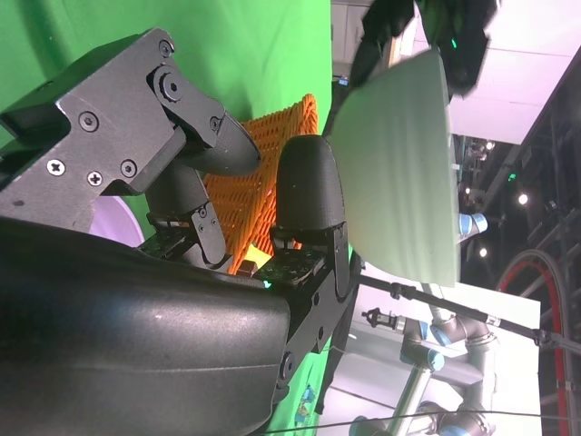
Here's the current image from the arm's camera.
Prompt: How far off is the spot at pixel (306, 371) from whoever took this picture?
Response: Approx. 2.8 feet

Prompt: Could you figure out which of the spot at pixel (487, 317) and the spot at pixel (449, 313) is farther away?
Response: The spot at pixel (449, 313)

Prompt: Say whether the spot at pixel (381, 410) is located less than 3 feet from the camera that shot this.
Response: Nope

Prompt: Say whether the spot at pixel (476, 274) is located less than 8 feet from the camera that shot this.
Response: Nope

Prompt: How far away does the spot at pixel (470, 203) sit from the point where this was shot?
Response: Approx. 17.9 feet

